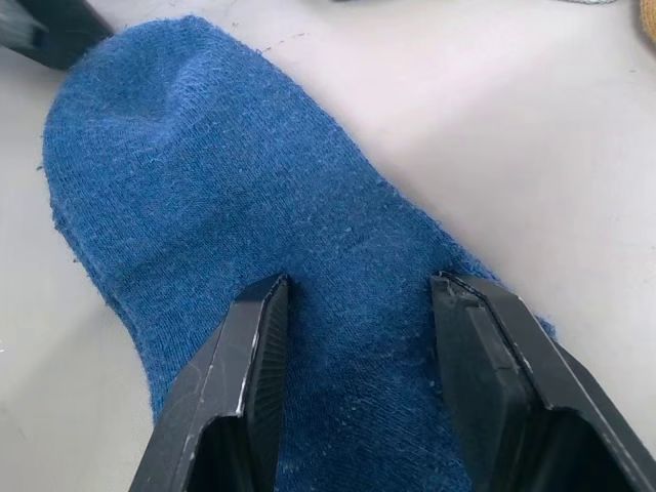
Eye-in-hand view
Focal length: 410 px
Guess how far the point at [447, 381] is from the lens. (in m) 0.078
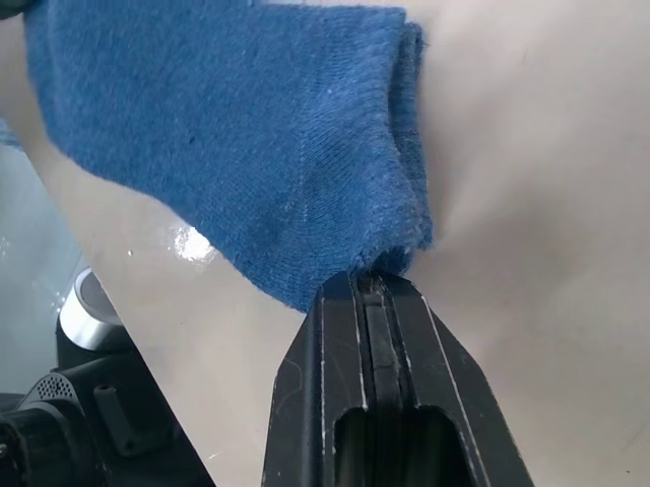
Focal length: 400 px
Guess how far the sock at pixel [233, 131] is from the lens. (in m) 0.128
